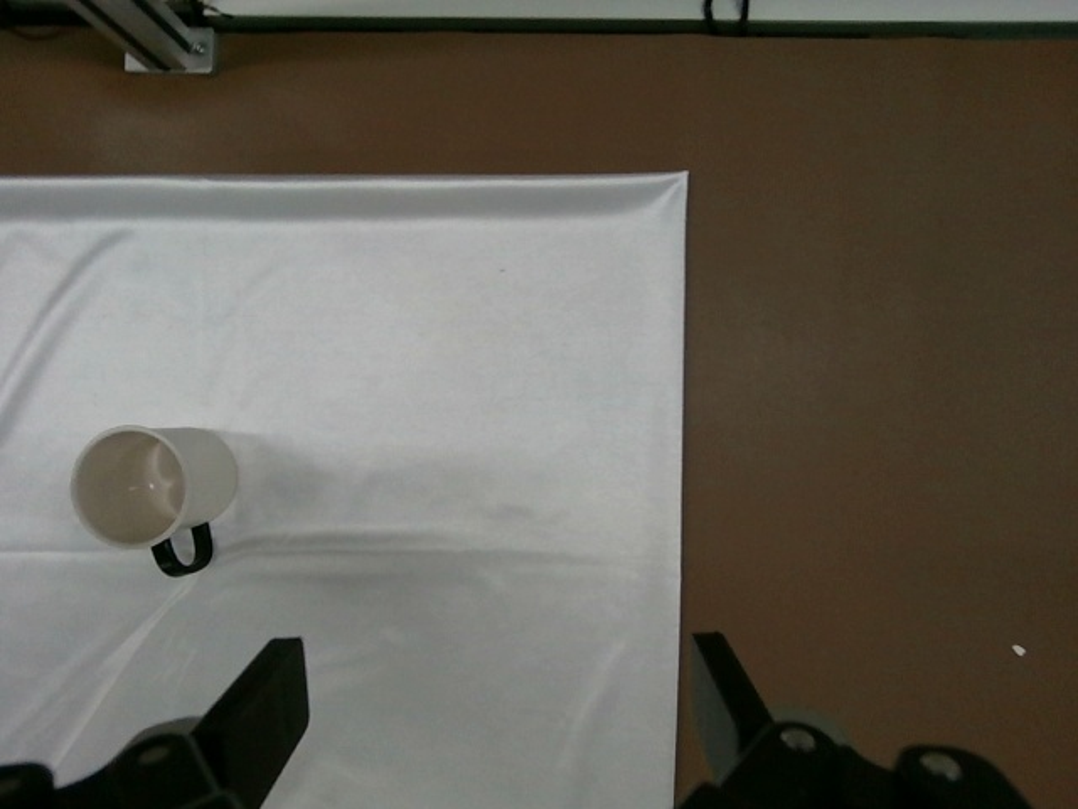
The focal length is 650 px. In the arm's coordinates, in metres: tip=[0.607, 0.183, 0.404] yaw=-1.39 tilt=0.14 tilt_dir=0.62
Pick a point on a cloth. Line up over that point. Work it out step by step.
Cloth: pixel (432, 366)
Spot straight below the gripper: (555, 482)
Error right in the image ≈ -0.106 m
Error up in the image ≈ 0.102 m
Image right, in the arm's axes = (cos(yaw), sin(yaw)) = (cos(-1.39), sin(-1.39)) = (0.180, -0.984)
Image up, in the arm's axes = (-sin(yaw), cos(yaw)) = (0.984, 0.180)
Move = error right × image right + error up × image up = -0.106 × (0.180, -0.984) + 0.102 × (0.984, 0.180) = (0.081, 0.123) m
Goal = tip + move = (0.607, 0.183) + (0.081, 0.123) = (0.688, 0.306) m
Length of the move = √(0.081² + 0.123²) = 0.147 m
Lined up before moving (within 0.02 m)? 0.147 ≥ 0.02, so no
